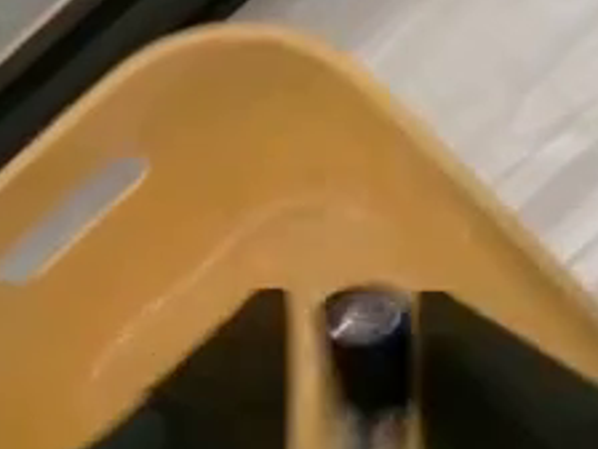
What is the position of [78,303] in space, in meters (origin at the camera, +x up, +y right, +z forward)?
(-0.016, -0.044, 0.170)

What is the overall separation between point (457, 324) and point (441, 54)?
0.10 m

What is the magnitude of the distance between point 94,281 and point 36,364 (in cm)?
2.1

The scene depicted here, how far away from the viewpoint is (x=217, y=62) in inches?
5.46

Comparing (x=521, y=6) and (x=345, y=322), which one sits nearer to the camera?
(x=345, y=322)

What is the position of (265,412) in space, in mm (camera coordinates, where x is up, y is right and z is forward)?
(-17, -3, 80)

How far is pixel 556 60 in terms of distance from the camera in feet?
0.58

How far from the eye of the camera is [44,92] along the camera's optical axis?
19.6 centimetres

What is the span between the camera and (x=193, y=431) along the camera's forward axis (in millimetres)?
70

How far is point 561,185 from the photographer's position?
0.17 m

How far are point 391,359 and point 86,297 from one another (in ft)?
0.31

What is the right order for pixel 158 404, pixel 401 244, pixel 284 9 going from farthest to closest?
pixel 284 9
pixel 401 244
pixel 158 404

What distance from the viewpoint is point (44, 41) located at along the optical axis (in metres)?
0.20

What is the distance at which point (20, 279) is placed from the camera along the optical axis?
6.30 inches

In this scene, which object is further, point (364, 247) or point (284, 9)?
point (284, 9)

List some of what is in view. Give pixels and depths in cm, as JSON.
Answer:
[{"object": "battery", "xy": [367, 335], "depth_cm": 9.0}, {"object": "orange tray", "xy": [185, 228], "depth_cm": 17.3}]

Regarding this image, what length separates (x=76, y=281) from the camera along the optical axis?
166mm

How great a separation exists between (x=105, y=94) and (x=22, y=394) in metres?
0.07
